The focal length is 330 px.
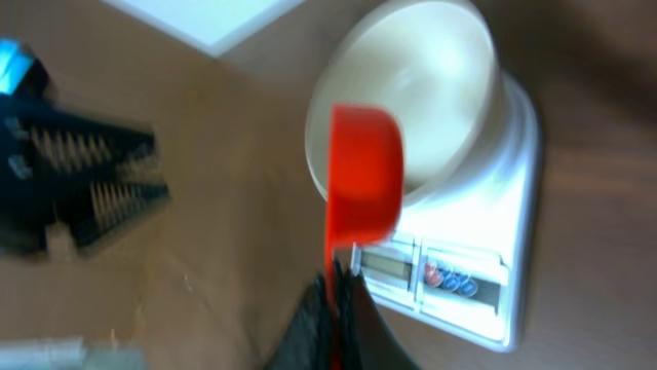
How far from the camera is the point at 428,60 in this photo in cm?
28.7

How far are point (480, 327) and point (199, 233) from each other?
22.54 inches

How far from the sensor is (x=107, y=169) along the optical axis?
180mm

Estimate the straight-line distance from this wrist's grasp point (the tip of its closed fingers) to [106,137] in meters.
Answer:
0.165

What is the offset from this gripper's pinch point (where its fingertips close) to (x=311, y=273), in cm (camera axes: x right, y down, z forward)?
(-1.7, 7.6, 31.2)

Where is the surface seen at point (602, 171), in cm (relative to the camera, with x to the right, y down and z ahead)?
(18.5, -0.8, 22.0)

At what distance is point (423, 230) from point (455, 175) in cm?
9.1

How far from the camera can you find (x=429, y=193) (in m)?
0.204

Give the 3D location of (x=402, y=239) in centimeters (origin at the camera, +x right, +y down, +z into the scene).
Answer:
(7.0, 5.1, 29.9)

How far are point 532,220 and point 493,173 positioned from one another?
47 millimetres

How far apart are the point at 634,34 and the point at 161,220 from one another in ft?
3.065

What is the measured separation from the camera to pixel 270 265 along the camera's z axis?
474 millimetres

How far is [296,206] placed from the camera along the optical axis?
0.463 m

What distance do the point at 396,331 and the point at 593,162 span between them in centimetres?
20.6

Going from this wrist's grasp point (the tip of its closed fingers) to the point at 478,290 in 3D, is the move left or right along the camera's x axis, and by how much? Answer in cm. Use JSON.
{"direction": "right", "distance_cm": 11.4}

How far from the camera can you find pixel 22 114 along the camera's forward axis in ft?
0.547

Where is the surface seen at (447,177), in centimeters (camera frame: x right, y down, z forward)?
(7.3, -0.4, 19.9)

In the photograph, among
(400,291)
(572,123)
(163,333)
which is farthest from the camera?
(163,333)

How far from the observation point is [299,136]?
0.497 metres

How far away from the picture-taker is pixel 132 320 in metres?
0.871

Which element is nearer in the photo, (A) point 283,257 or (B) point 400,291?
(B) point 400,291

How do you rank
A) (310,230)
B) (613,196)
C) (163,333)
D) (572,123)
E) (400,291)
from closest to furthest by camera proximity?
(613,196) < (572,123) < (400,291) < (310,230) < (163,333)

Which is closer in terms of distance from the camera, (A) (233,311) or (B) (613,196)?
(B) (613,196)

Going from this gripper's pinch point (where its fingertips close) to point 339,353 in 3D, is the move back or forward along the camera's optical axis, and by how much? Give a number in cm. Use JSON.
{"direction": "back", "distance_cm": 3.1}

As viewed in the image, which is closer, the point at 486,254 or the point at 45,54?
the point at 486,254

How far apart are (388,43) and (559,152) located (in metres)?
0.160

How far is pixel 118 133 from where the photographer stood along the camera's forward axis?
0.189 meters
